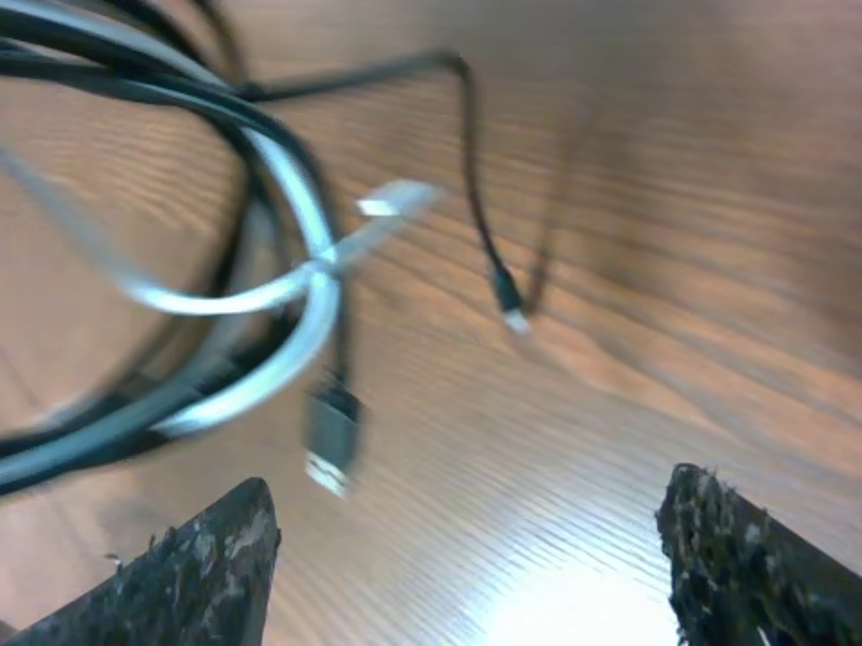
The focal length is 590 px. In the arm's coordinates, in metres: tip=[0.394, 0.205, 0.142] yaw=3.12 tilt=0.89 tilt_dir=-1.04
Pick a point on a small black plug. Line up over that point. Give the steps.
Small black plug: pixel (322, 469)
Going straight down, the gripper lands at: (673, 514)
Gap right in the picture: about -0.182 m
Gap up in the picture: about 0.020 m
Picture right, in the arm's axes = (cos(yaw), sin(yaw)) = (cos(3.12), sin(3.12)) = (-1.000, 0.022)
Picture up, in the arm's axes = (-sin(yaw), cos(yaw)) = (-0.022, -1.000)
Move = gap right * picture right + gap up * picture up = -0.182 * (-1.000, 0.022) + 0.020 * (-0.022, -1.000) = (0.182, -0.024) m
Goal = tip + move = (0.394, 0.205) + (0.182, -0.024) = (0.576, 0.181) m
Length of the move = sqrt(0.182^2 + (-0.024)^2) = 0.184 m
Already lined up (within 0.02 m)? 0.184 >= 0.02, so no
